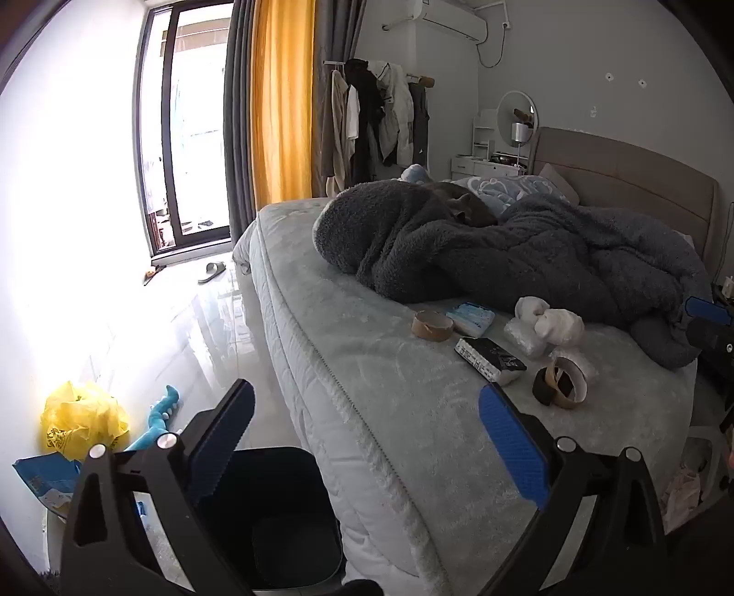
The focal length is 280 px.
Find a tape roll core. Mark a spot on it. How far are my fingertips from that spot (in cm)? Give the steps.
Where the fingertips would meet: at (364, 377), depth ≈ 13.1 cm
Tape roll core: at (432, 326), depth ≈ 34.0 cm
Ahead = object depth − fingertip depth = 34.0 − 13.1 = 20.9 cm
Right of the fingertips ≈ 8.3 cm
Down from the fingertips ≈ -0.7 cm
Distance = √(ahead² + right² + down²) = √(20.9² + 8.3² + (-0.7)²) = 22.5 cm
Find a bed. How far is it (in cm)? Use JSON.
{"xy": [367, 413], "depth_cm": 25.3}
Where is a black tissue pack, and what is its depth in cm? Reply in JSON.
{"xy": [490, 359], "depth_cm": 27.1}
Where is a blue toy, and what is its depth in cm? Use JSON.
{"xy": [163, 417], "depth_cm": 65.4}
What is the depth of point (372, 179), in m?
1.879
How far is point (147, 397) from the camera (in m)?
0.734
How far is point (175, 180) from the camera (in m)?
1.690
